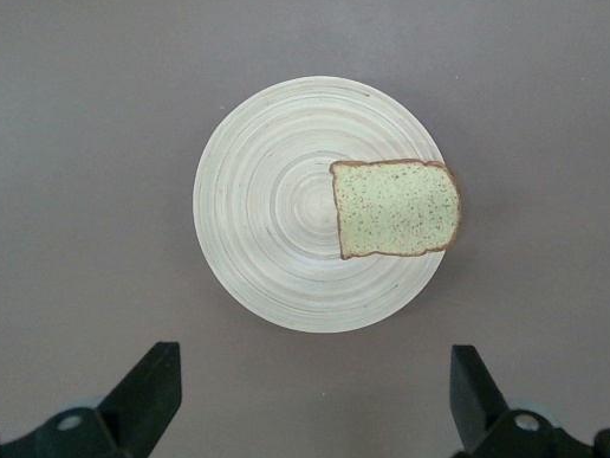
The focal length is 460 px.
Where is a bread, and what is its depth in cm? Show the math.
Pixel: (398, 205)
Endpoints: (337, 210), (459, 205)
Apparent size = sqrt((459 - 337)^2 + (210 - 205)^2) = 122 px
Actual size: about 13.7 cm
Distance = focal length * actual size / apparent size = 460 * 13.7 / 122 = 51.7 cm
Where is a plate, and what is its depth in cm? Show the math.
Pixel: (265, 215)
Endpoints: (316, 77), (319, 331)
Apparent size = sqrt((319 - 316)^2 + (331 - 77)^2) = 254 px
Actual size: about 29.8 cm
Distance = focal length * actual size / apparent size = 460 * 29.8 / 254 = 54.0 cm
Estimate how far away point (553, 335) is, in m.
0.57
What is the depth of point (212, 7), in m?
0.53
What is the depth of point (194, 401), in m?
0.60
